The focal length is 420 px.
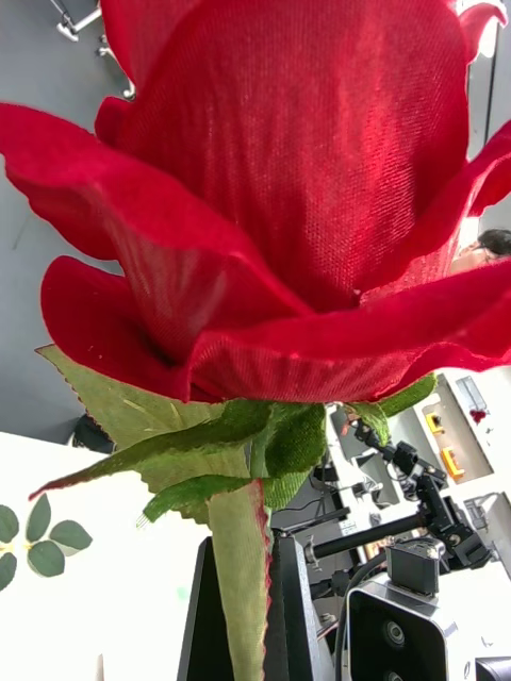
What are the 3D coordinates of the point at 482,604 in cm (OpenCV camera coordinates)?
(125.4, 144.7, 225.5)

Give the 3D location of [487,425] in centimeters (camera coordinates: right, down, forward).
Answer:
(274.6, 99.4, 486.9)

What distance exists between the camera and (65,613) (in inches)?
18.63

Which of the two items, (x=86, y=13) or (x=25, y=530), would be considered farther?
(x=86, y=13)

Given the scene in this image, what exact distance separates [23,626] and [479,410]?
17.642ft

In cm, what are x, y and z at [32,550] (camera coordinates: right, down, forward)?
(-24.7, 23.6, 46.3)

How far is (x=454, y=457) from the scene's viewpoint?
16.399 ft

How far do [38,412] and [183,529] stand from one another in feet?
3.416

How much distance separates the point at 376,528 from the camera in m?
1.009

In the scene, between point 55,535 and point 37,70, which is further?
point 37,70

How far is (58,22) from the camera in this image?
10.145 feet

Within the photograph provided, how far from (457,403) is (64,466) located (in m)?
5.338

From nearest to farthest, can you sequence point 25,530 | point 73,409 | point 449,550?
point 25,530
point 449,550
point 73,409

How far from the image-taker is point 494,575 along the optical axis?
2327 millimetres

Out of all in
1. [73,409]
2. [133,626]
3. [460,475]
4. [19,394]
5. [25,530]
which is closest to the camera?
[25,530]

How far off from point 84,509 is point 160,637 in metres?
0.219

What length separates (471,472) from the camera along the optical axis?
4900 mm

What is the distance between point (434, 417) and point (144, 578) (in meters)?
5.189

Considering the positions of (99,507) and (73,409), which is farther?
(73,409)

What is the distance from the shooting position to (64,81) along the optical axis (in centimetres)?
281.3

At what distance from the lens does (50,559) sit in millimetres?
479

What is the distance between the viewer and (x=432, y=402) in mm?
5209

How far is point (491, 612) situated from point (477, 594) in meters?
0.095
